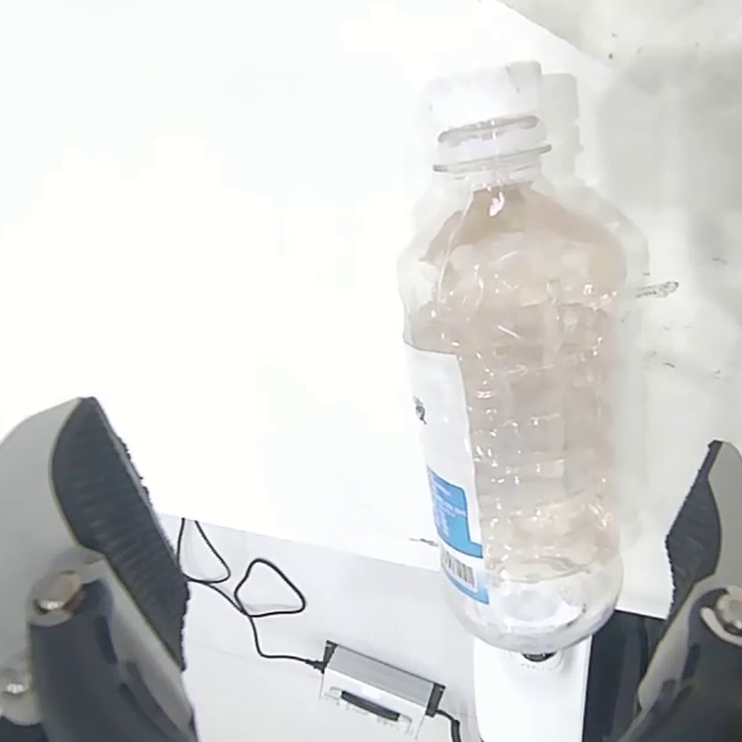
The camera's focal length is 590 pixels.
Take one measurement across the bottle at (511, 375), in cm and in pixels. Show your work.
Physical span: about 18.8 cm
Edges: (504, 648), (520, 63)
Apparent span = sqrt((520 - 504)^2 + (648 - 63)^2) = 585 px
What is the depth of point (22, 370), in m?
0.302
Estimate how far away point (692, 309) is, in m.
0.193
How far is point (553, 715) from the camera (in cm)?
69.8
